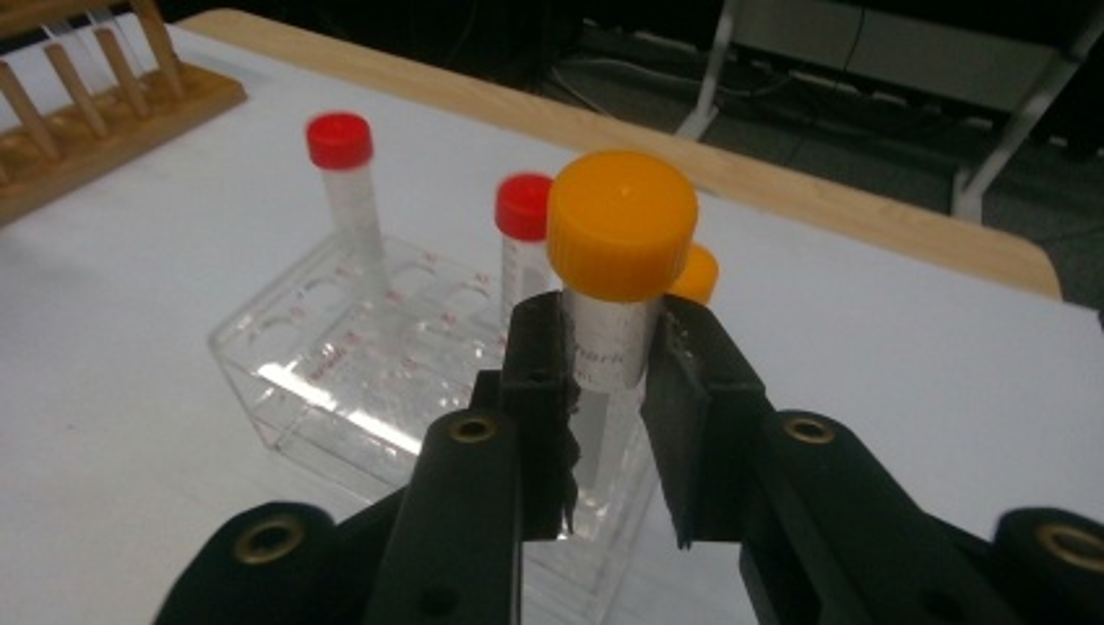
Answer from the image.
which one closer to camera, the red cap near <339, 134> or the orange cap near <623, 201>? Return JSON.

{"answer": "orange cap"}

For a two-finger grasp, how wide is the red cap near <339, 134> (centimeters)? Return JSON.

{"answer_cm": 1.9}

From this photo, how wide is the orange cap near <623, 201> (centimeters)? Return JSON.

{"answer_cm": 1.7}

Can you estimate how far the red cap near <339, 134> is from the orange cap near <623, 201> (centimeters)? Return JSON.

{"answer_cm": 14.7}

